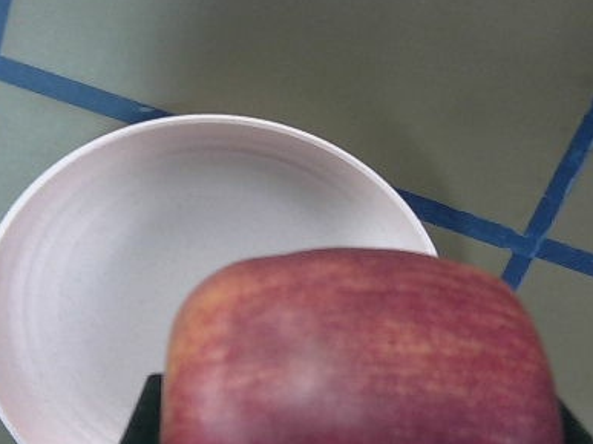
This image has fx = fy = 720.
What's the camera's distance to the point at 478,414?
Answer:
108 millimeters.
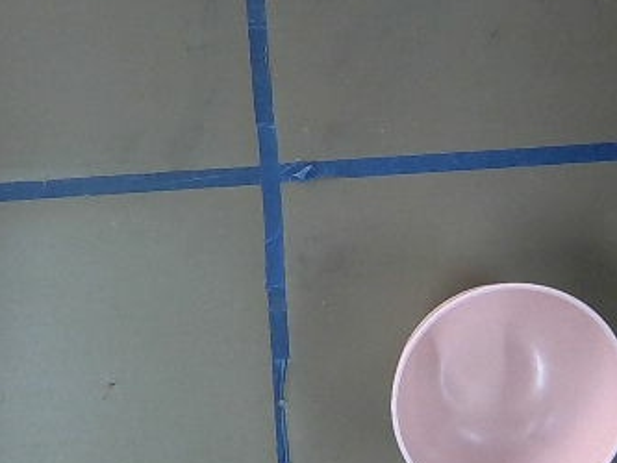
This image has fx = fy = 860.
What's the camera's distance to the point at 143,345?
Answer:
461 millimeters.
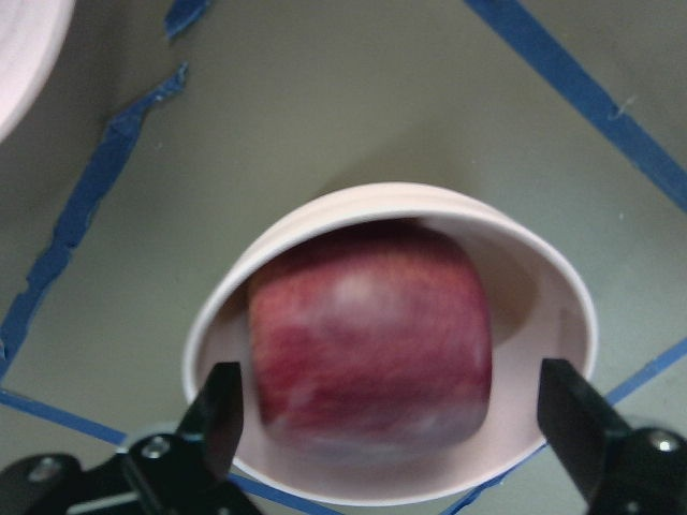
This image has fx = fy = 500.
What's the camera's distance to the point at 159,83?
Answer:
151 millimeters.
